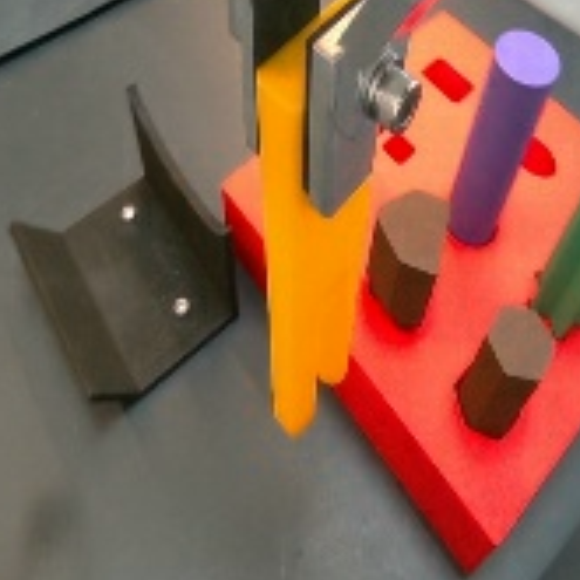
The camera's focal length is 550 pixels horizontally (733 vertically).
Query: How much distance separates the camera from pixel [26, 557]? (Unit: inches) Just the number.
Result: 12.4
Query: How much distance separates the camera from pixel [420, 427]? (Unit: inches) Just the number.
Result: 11.8
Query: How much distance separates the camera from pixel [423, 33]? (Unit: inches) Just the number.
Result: 17.1
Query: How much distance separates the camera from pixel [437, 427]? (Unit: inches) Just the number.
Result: 11.8
